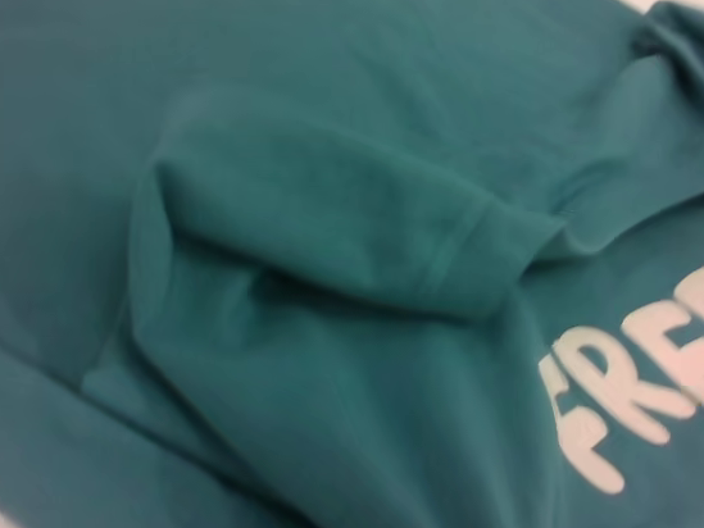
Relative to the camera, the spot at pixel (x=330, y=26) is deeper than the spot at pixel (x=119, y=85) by 3.0 inches.
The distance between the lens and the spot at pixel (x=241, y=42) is 15.7 inches.
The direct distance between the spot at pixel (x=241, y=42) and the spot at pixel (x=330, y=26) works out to 2.2 inches.
